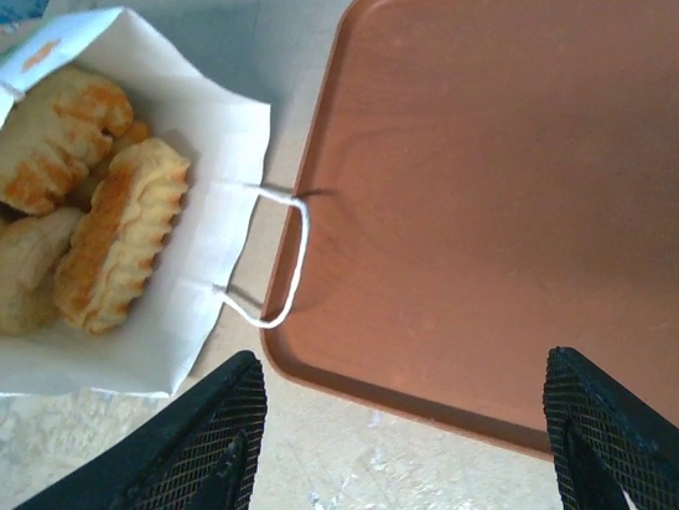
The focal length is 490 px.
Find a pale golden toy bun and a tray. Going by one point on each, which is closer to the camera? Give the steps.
Pale golden toy bun: pixel (103, 273), depth ≈ 33.0 cm
Tray: pixel (549, 159), depth ≈ 25.6 cm
Compare the depths: 25.6 < 33.0
Closer: tray
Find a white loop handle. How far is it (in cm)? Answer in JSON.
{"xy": [265, 192], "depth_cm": 33.6}
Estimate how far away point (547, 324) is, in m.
0.232
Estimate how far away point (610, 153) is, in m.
0.244
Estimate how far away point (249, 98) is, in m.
0.379
